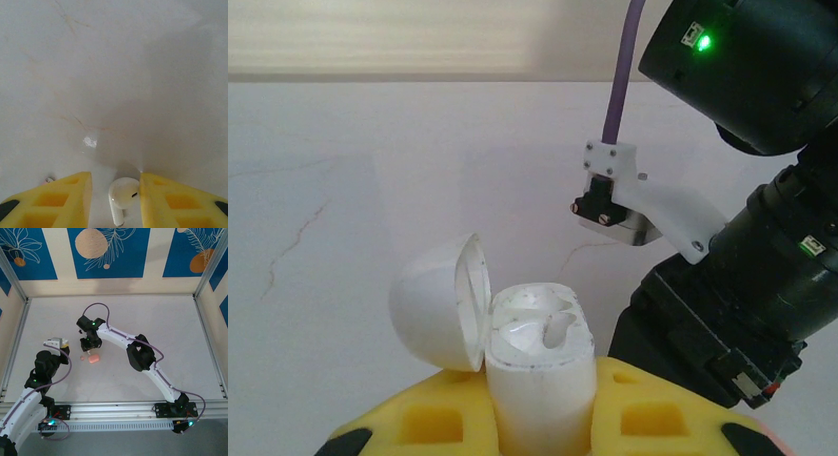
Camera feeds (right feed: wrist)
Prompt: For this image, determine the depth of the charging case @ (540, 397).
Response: 6.7 cm

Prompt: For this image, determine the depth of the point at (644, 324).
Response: 19.2 cm

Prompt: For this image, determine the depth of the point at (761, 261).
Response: 15.9 cm

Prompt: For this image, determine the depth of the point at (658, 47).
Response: 13.6 cm

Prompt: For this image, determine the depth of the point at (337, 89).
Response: 47.9 cm

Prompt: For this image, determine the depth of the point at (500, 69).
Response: 54.6 cm

